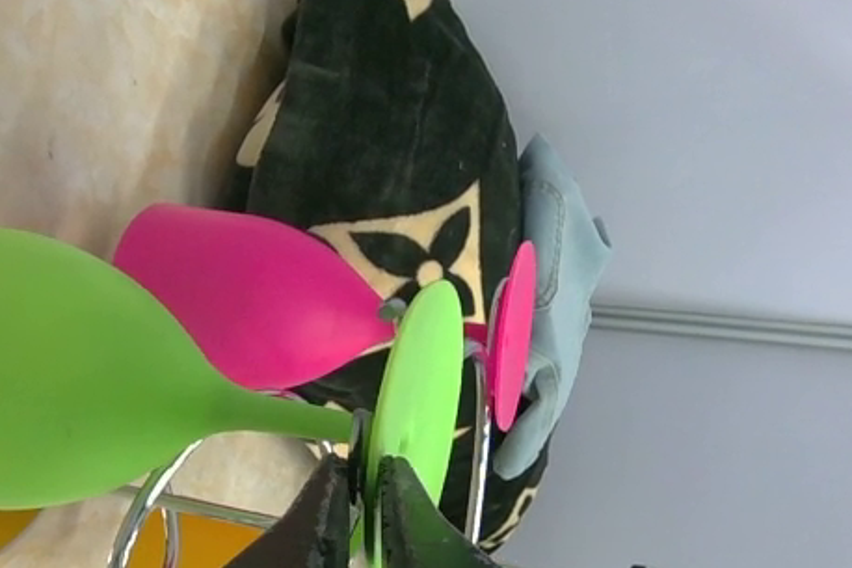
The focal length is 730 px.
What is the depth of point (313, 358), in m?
0.30
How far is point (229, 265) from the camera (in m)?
0.30
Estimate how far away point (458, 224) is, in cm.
47.7
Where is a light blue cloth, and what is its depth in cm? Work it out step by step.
Position in the image: (570, 239)
Edge pixels: (544, 445), (568, 173)
Size in the image = sqrt((568 - 544)^2 + (445 - 173)^2) = 273 px
Physical size ≈ 23.1 cm
Distance from the camera = focal length * physical size / size in the image = 730 * 23.1 / 273 = 61.8 cm
